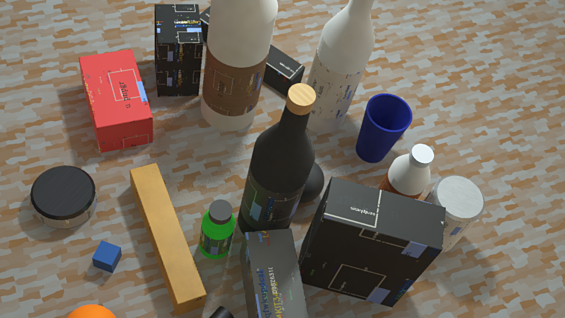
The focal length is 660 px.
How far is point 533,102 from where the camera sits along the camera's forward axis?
46.04 inches

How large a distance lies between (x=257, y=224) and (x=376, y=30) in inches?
19.38

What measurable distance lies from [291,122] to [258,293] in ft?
0.756

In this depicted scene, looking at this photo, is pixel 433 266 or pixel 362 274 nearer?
pixel 362 274

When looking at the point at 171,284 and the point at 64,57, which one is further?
the point at 64,57

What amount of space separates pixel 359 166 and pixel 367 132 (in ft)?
0.245

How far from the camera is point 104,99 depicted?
37.18 inches

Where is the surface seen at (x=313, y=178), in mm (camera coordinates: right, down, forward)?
(44, 27, 936)

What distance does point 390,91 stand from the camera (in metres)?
1.129

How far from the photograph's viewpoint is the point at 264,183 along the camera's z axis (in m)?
0.805

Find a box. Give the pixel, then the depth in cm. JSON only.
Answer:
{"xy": [116, 100], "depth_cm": 94.7}

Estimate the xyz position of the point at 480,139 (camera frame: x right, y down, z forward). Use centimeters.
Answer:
(33.2, -3.3, 110.5)

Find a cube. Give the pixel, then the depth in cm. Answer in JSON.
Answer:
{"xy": [106, 256], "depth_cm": 86.2}

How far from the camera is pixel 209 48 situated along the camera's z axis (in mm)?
907

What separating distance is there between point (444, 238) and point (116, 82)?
52.4 centimetres

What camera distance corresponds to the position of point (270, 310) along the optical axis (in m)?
0.810

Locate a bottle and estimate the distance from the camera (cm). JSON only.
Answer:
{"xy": [217, 229], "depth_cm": 84.5}

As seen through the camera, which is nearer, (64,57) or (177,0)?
(64,57)

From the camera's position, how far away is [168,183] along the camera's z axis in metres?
0.965

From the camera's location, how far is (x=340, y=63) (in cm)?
91.6
